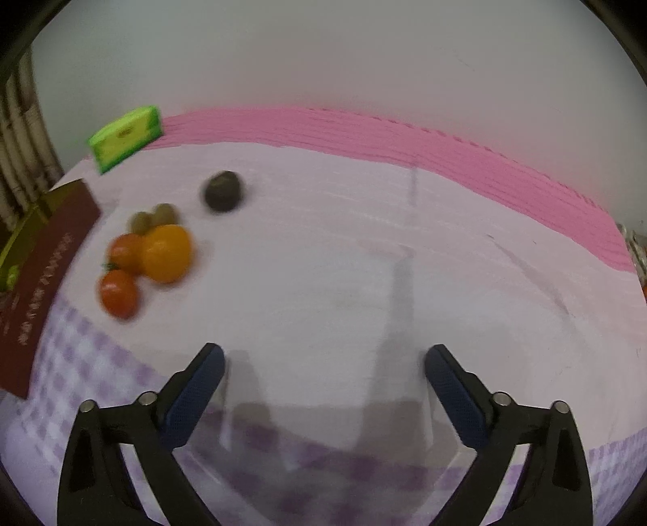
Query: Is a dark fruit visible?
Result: yes
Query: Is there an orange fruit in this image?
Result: yes
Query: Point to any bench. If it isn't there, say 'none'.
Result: none
